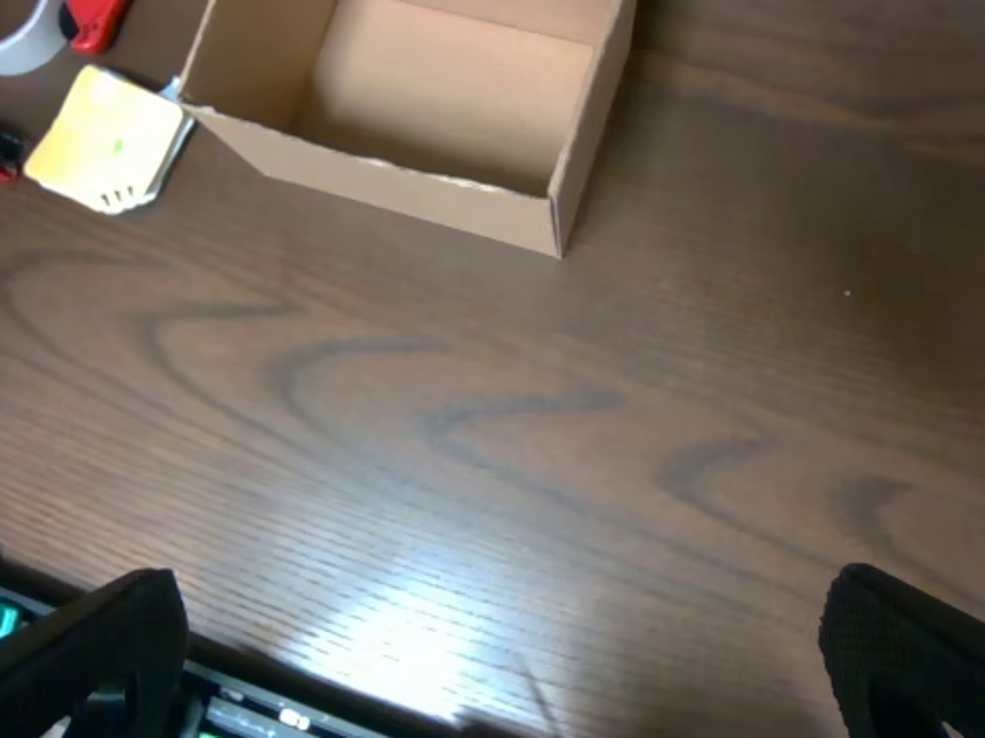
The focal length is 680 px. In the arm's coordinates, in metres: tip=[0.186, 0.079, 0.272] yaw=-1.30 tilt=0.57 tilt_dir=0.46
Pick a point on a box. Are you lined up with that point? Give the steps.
Box: pixel (414, 104)
Spot straight below the gripper: (562, 500)
Gap right in the image ≈ -0.087 m
Gap up in the image ≈ 0.235 m
Image right, in the arm's axes = (cos(yaw), sin(yaw)) = (cos(-1.30), sin(-1.30)) = (0.267, -0.964)
Image up, in the arm's axes = (-sin(yaw), cos(yaw)) = (0.964, 0.267)
Move = gap right × image right + gap up × image up = -0.087 × (0.267, -0.964) + 0.235 × (0.964, 0.267) = (0.203, 0.147) m
Goal = tip + move = (0.186, 0.079) + (0.203, 0.147) = (0.389, 0.226) m
Distance to move = √(0.203² + 0.147²) = 0.251 m
Lined up (within 0.02 m)? 0.251 ≥ 0.02, so no
